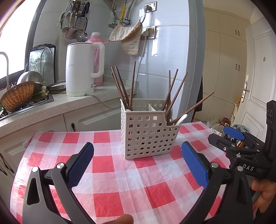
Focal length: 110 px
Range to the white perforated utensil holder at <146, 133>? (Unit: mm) Estimated at 239 mm.
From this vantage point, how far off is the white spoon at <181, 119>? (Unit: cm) About 25.2 cm from the camera.
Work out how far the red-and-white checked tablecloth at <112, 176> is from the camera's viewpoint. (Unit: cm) 21.6 cm.
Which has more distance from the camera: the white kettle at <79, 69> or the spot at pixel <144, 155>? The white kettle at <79, 69> is farther.
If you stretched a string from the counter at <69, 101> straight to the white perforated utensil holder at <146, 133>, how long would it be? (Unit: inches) Around 13.0 in, point to point.
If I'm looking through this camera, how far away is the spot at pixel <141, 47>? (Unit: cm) Its depth is about 55.4 cm.
